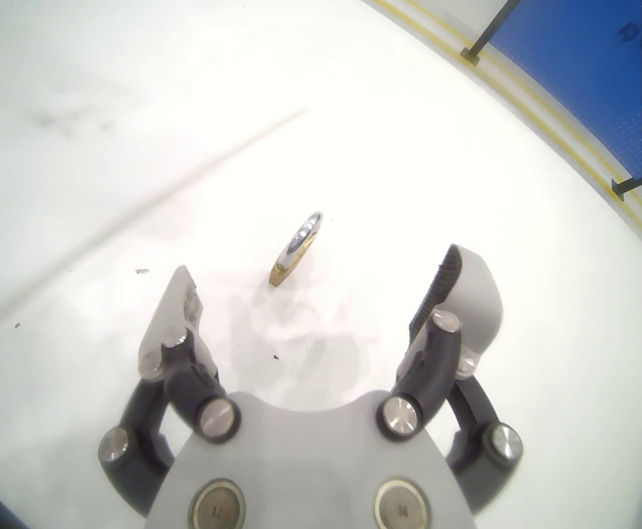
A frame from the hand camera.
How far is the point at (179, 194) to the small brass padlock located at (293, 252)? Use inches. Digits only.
4.4
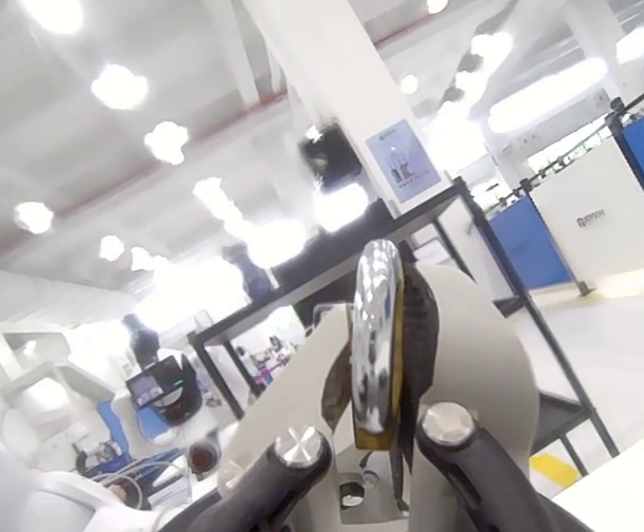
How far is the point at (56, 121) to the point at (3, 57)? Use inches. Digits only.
30.6
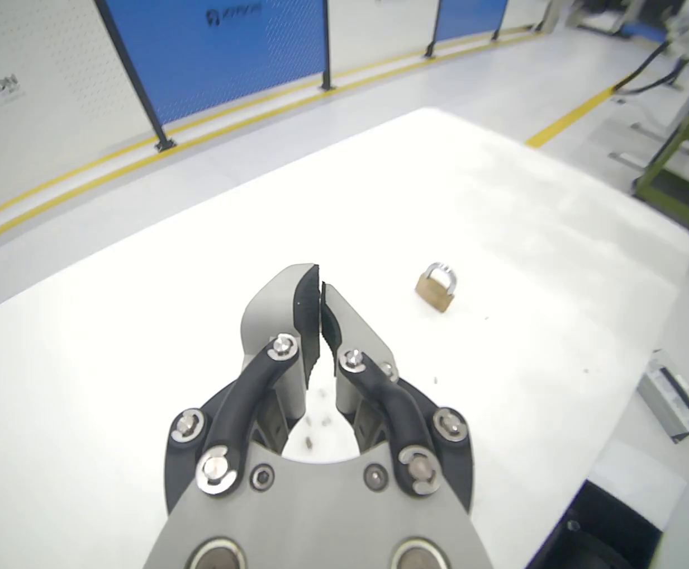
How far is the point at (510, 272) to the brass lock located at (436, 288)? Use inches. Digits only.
5.1
